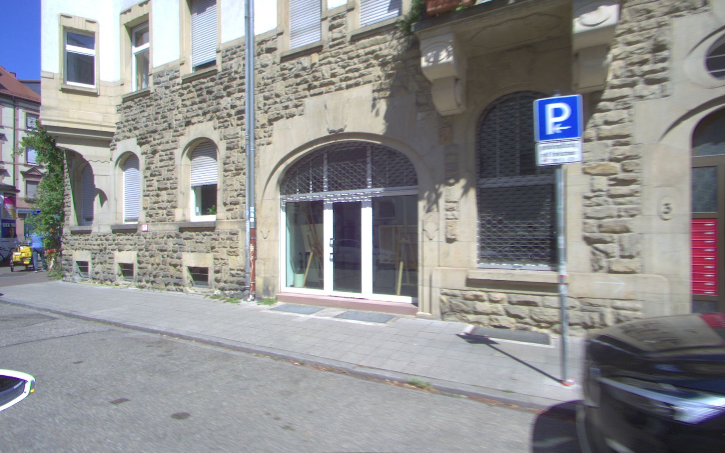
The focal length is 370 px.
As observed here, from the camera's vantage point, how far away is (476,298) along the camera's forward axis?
6.07 meters

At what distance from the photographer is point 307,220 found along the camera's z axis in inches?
388

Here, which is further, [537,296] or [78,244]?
[78,244]

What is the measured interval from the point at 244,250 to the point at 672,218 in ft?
25.8

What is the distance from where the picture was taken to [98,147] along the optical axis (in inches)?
445

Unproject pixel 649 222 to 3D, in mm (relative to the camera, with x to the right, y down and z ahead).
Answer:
(3907, -147, 5055)

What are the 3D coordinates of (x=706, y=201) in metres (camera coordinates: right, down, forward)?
(4.62, -0.42, 4.99)

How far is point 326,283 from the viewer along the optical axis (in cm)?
800

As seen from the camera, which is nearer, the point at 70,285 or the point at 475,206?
the point at 475,206

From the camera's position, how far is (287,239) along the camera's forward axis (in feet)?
28.5

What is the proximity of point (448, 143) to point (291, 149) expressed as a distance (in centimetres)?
347

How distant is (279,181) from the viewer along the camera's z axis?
8.38 metres

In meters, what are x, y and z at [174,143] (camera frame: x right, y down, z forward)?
(-5.10, -2.35, 10.02)

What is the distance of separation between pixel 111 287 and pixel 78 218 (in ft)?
11.7

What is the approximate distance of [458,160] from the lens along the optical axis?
6303 millimetres

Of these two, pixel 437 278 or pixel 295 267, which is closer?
pixel 437 278

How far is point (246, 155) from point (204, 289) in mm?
3471

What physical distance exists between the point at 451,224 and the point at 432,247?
51 cm

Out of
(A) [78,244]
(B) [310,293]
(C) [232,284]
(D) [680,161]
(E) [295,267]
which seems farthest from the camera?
(A) [78,244]

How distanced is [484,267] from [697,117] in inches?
134

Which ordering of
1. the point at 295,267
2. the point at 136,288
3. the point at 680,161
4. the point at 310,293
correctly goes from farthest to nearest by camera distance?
the point at 136,288 → the point at 295,267 → the point at 310,293 → the point at 680,161

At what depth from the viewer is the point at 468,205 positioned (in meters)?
6.24

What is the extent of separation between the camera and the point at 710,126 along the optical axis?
497 cm
